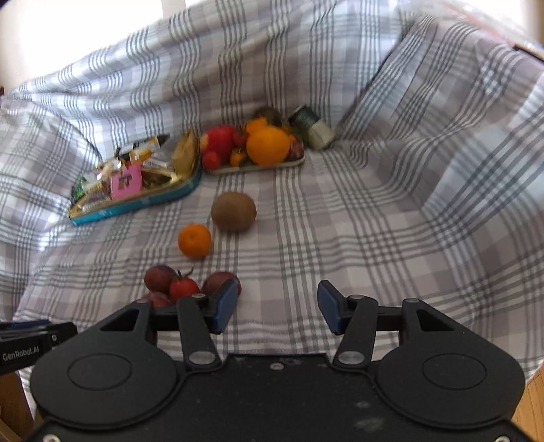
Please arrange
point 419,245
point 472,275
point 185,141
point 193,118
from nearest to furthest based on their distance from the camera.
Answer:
point 472,275, point 419,245, point 185,141, point 193,118

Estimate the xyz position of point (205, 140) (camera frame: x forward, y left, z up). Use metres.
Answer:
(0.425, 0.131, 0.147)

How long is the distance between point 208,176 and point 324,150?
230 millimetres

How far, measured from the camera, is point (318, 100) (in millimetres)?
476

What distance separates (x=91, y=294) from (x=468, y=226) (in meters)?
0.491

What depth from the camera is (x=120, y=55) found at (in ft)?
1.150

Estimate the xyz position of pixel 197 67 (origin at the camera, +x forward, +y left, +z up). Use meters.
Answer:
(0.407, 0.157, 0.300)

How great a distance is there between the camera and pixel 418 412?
1.35 inches

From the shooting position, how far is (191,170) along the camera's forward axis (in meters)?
0.416

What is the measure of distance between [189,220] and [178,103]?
1.021 feet

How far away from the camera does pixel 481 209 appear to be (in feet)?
0.666

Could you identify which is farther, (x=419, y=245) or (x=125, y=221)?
(x=125, y=221)

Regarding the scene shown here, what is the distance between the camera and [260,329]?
0.760ft

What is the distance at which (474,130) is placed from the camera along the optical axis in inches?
7.25

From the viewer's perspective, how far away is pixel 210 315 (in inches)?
3.49

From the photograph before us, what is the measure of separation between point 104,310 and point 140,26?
53.8cm

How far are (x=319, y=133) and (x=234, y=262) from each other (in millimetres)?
320

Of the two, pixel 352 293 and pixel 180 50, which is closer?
pixel 352 293

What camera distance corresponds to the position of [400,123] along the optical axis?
1.120ft

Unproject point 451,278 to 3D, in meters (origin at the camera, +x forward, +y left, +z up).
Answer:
(0.237, -0.197, -0.064)

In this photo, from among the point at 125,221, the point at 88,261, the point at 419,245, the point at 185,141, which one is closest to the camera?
the point at 419,245

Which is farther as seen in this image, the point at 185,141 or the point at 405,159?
the point at 185,141

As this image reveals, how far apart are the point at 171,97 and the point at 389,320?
20.51 inches
